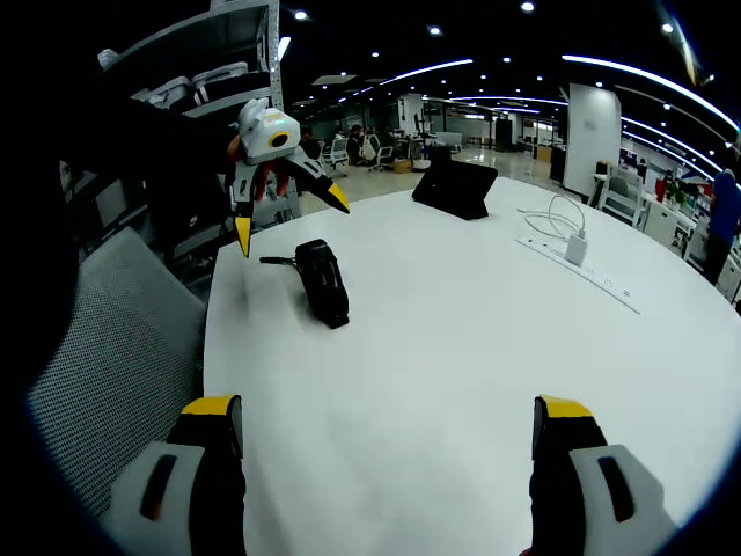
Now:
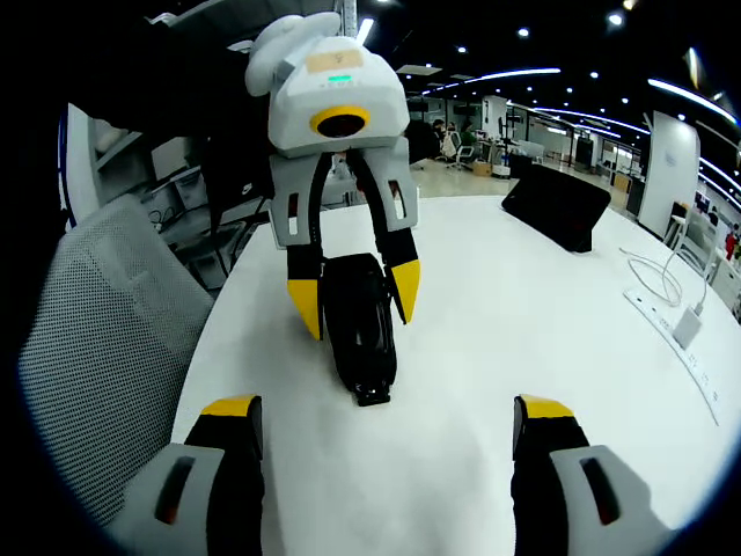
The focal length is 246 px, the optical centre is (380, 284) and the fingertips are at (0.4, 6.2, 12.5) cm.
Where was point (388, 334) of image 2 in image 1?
[337, 282]
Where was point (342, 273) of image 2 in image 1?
[305, 250]
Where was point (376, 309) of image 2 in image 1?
[330, 264]
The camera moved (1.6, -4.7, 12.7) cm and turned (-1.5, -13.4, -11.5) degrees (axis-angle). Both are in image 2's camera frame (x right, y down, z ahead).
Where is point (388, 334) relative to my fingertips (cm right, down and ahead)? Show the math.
In image 1: (337, 282)
Lens distortion: small
Without the rotation = (337, 282) rotated by (1.5, 13.4, 11.5) degrees = (396, 273)
Shift in y = 273 - 334 = -61 px
Pixels from centre = 273 - 284 = -11 px
Depth = (focal length * move down - pixels from centre * move ahead) / shift = (246 * (-4.7) - (-11) * 12.7) / (-61) = (-1156.2 - (-139.7)) / (-61) = -1016.5 / (-61) = 16.7 cm
Right of the camera = (x - centre x) * depth / focal length = (388 - 380) * 16.7 / 246 = 0.5 cm
Down from the camera = (y - centre y) * depth / focal length = (334 - 284) * 16.7 / 246 = 3.4 cm
Offset = (right, down, depth) - fingertips = (0.5, 3.4, 16.7) - (0.4, 6.2, 12.5) = (0.1, -2.8, 4.2) cm
Would closing now pinch that exact spot? no
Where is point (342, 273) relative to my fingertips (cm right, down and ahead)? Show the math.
In image 1: (305, 250)
Lens distortion: small
Without the rotation = (305, 250) rotated by (1.5, 13.4, 11.5) degrees = (373, 237)
Shift in y = 237 - 273 = -36 px
Pixels from centre = 237 - 284 = -47 px
Depth = (focal length * move down - pixels from centre * move ahead) / shift = (246 * (-4.7) - (-47) * 12.7) / (-36) = (-1156.2 - (-596.9)) / (-36) = -559.3 / (-36) = 15.5 cm
Right of the camera = (x - centre x) * depth / focal length = (342 - 380) * 15.5 / 246 = -2.4 cm
Down from the camera = (y - centre y) * depth / focal length = (273 - 284) * 15.5 / 246 = -0.7 cm
Offset = (right, down, depth) - fingertips = (-2.4, -0.7, 15.5) - (0.4, 6.2, 12.5) = (-2.8, -6.9, 3.0) cm
Would closing now pinch that exact spot? no
